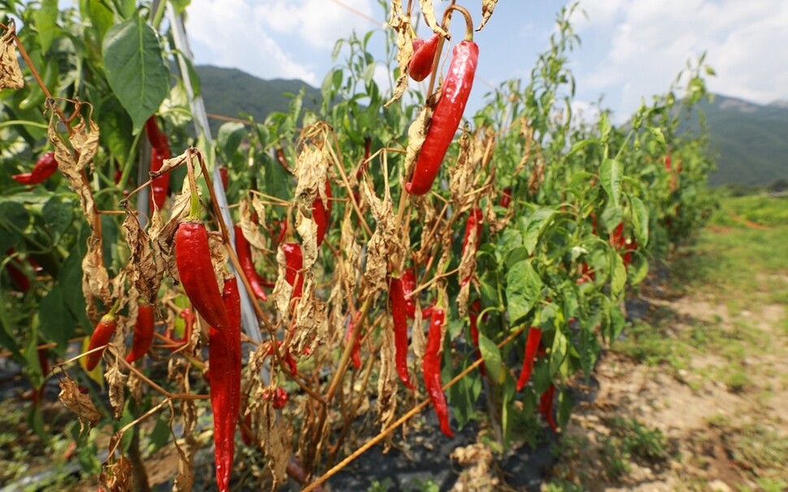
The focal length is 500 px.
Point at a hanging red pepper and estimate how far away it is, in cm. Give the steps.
Pixel: (447, 110)
Endpoints: (419, 193), (469, 16)
Span in pixels = √((469 − 419)² + (193 − 16)²) = 184 px
Real span ≈ 13.2 cm
Distance from the camera = focal length × real span / span in pixels = 500 × 13.2 / 184 = 35.9 cm
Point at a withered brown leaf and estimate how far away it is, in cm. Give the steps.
Pixel: (79, 403)
Endpoints: (61, 379), (95, 425)
Span in pixels = √((95 − 61)² + (425 − 379)²) = 57 px
Real span ≈ 4.3 cm
Distance from the camera = focal length × real span / span in pixels = 500 × 4.3 / 57 = 37.7 cm
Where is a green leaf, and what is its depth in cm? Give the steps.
Pixel: (136, 68)
Endpoints: (127, 20), (141, 127)
Span in pixels = √((141 − 127)² + (127 − 20)²) = 108 px
Real span ≈ 9.4 cm
Distance from the camera = focal length × real span / span in pixels = 500 × 9.4 / 108 = 43.5 cm
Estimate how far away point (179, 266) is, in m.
0.296
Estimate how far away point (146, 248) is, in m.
0.302
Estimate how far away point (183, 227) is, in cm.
29.1
